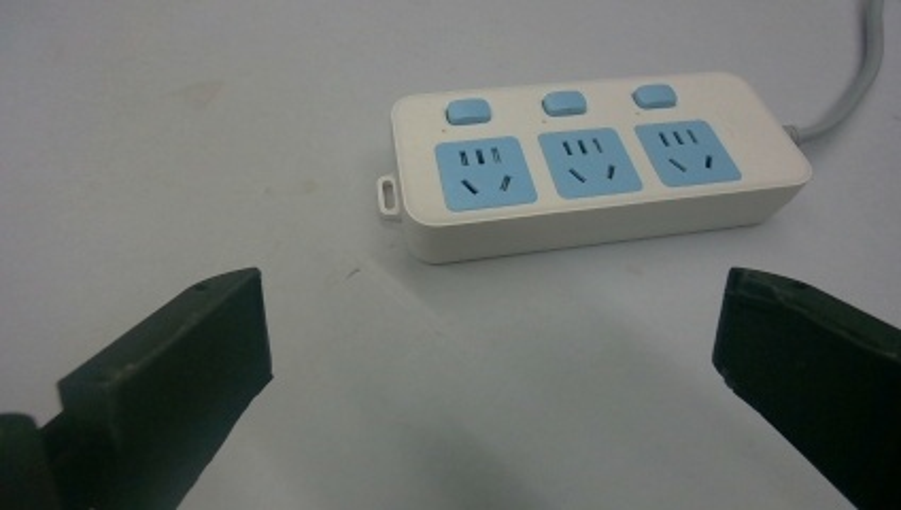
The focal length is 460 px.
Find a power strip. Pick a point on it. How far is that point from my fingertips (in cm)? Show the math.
Where the fingertips would meet: at (485, 290), depth ~ 11.2 cm
Power strip: at (593, 160), depth ~ 18.1 cm
Ahead = object depth - fingertip depth = 18.1 - 11.2 = 6.9 cm
Right of the fingertips ~ 4.8 cm
Down from the fingertips ~ -4.6 cm
Straight-line distance = sqrt(ahead**2 + right**2 + down**2) = sqrt(6.9**2 + 4.8**2 + (-4.6)**2) = 9.6 cm
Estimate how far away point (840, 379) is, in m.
0.07
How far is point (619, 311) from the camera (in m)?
0.18
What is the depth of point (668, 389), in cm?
16.4
